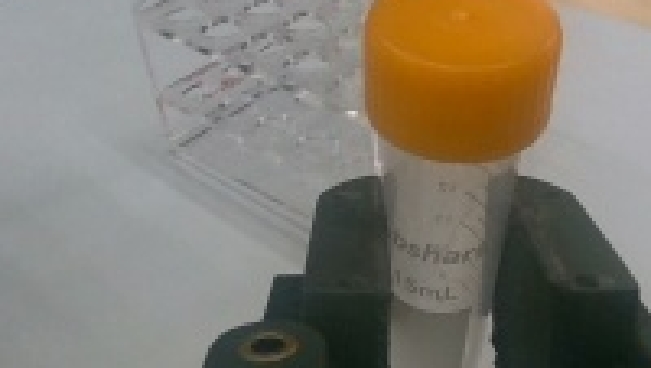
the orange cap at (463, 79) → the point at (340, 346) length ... 3.1 cm.
